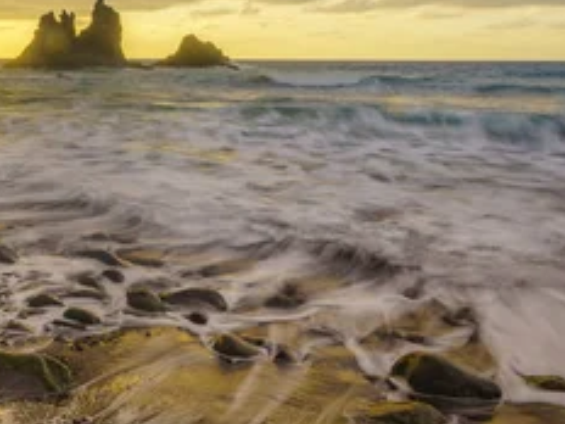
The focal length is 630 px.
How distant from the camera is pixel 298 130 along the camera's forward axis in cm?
2134

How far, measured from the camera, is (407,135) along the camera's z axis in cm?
2145

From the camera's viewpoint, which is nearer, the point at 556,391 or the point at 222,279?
the point at 556,391

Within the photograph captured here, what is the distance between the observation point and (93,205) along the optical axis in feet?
29.9

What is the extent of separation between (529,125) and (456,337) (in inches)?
711

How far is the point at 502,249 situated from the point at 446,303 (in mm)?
2518

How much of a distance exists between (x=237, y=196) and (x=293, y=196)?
949 millimetres

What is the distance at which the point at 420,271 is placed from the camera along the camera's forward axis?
24.6ft

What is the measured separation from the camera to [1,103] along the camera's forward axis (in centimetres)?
2862

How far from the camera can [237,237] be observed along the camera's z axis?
8159mm

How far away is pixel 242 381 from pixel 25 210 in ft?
18.3

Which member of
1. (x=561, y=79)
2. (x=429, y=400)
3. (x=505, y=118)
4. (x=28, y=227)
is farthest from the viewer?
(x=561, y=79)

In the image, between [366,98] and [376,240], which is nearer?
[376,240]

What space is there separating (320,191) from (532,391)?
699 centimetres

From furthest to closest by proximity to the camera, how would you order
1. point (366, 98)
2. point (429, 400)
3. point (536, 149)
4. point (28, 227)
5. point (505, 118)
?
point (366, 98) > point (505, 118) > point (536, 149) > point (28, 227) > point (429, 400)

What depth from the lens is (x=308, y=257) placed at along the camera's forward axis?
25.1 feet

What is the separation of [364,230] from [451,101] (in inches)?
1061

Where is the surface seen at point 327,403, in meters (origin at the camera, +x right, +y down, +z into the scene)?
(0.25, 1.23, 4.23)

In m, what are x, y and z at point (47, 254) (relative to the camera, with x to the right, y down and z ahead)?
(-2.58, 0.47, 6.57)

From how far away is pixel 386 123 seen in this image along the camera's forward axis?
76.6ft

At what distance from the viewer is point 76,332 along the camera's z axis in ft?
15.2

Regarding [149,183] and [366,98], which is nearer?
[149,183]

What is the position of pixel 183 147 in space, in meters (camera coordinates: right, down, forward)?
(-2.64, -1.69, 16.53)
